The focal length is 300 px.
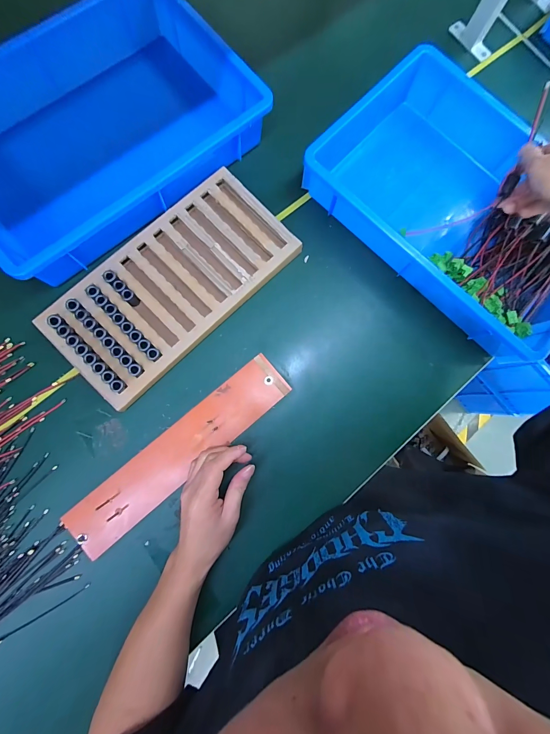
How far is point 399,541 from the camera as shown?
287 millimetres

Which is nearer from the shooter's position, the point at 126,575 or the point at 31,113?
the point at 126,575

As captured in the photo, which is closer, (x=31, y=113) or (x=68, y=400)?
(x=68, y=400)

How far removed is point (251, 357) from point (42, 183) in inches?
16.55

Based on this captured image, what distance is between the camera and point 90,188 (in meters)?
0.49

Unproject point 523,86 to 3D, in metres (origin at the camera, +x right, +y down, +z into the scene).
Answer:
(0.486, -0.549, 0.593)

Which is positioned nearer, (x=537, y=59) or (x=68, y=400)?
(x=68, y=400)

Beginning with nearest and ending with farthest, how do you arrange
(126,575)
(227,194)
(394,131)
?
(126,575) < (227,194) < (394,131)

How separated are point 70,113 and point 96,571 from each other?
2.296 feet

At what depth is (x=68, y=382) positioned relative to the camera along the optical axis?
1.401ft

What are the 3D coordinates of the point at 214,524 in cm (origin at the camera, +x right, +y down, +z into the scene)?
(-6.9, 18.1, 35.0)

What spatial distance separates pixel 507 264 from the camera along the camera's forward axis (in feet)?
1.57

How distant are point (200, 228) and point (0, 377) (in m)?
0.34

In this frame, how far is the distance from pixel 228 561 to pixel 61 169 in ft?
2.09

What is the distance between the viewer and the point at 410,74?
47.3cm

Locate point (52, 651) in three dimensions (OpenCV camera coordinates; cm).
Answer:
(-27.2, 34.7, 37.0)

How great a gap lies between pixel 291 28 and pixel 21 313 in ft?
2.16

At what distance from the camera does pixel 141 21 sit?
481 mm

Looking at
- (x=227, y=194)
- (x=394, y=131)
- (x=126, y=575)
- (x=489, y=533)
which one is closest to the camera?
(x=489, y=533)

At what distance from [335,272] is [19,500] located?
0.54 meters

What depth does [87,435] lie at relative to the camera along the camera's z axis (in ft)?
1.36

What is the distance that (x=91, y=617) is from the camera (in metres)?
0.38

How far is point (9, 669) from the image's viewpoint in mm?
359
